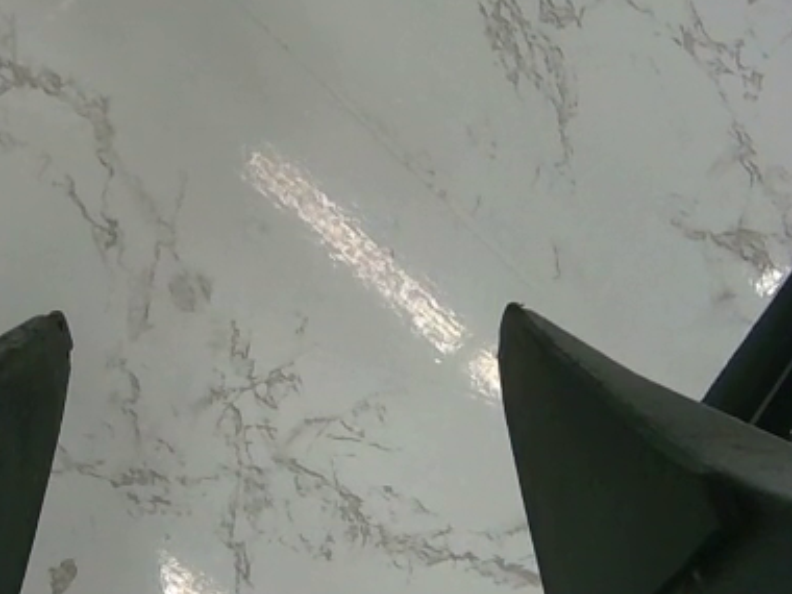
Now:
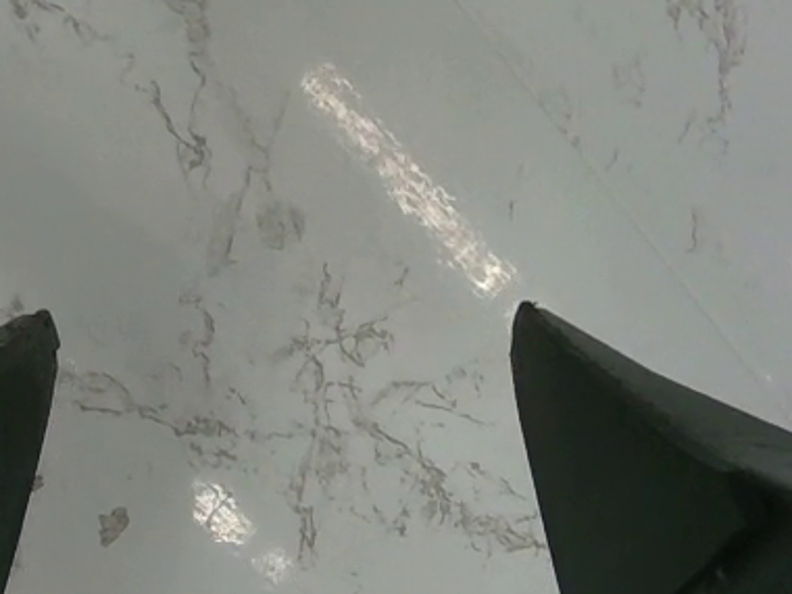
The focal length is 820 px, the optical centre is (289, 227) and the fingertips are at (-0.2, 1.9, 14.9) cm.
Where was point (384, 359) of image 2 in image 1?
[295, 400]
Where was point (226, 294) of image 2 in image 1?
[147, 356]
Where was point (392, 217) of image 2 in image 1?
[288, 274]
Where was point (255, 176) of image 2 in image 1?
[163, 249]
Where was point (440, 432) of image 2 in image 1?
[352, 461]
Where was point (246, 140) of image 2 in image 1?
[153, 219]
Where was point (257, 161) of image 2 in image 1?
[164, 236]
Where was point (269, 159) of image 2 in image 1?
[175, 234]
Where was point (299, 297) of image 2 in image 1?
[212, 351]
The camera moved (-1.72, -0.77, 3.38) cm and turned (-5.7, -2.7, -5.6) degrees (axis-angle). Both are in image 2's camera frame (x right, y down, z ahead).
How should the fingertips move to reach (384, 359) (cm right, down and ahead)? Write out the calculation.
In image 1: (295, 400)
Lens distortion: small
With the camera's turn undone = (295, 400) rotated by (5.7, 2.7, 5.6) degrees = (321, 318)
Disparity in x = 321 - 384 = -63 px
Pixels from centre = 321 - 289 = 32 px
Depth = (focal length * move right - pixels from centre * move ahead) / disparity = (820 * (-1.72) - 32 * 3.38) / (-63) = (-1410.4 - 108.16) / (-63) = -1518.56 / (-63) = 24.1 cm
Right of the camera = (x - centre x) * depth / focal length = (384 - 289) * 24.1 / 820 = 2.8 cm
Down from the camera = (y - centre y) * depth / focal length = (359 - 227) * 24.1 / 820 = 3.9 cm
From the fingertips = (right, down, depth) - fingertips = (2.8, 3.9, 24.1) - (-0.2, 1.9, 14.9) = (3.0, 2.0, 9.2) cm
Would closing now pinch that exact spot? no
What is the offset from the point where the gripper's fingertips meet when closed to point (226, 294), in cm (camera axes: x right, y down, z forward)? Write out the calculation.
In image 1: (147, 356)
Lens distortion: small
With the camera's turn undone = (147, 356) rotated by (5.7, 2.7, 5.6) degrees = (180, 261)
Disparity in x = 180 - 226 = -46 px
Pixels from centre = 180 - 289 = -109 px
Depth = (focal length * move right - pixels from centre * move ahead) / disparity = (820 * (-1.72) - (-109) * 3.38) / (-46) = (-1410.4 - (-368.42)) / (-46) = -1041.98 / (-46) = 22.7 cm
Right of the camera = (x - centre x) * depth / focal length = (226 - 289) * 22.7 / 820 = -1.7 cm
Down from the camera = (y - centre y) * depth / focal length = (294 - 227) * 22.7 / 820 = 1.9 cm
From the fingertips = (right, down, depth) - fingertips = (-1.7, 1.9, 22.7) - (-0.2, 1.9, 14.9) = (-1.5, 0.0, 7.8) cm
Would closing now pinch that exact spot? no
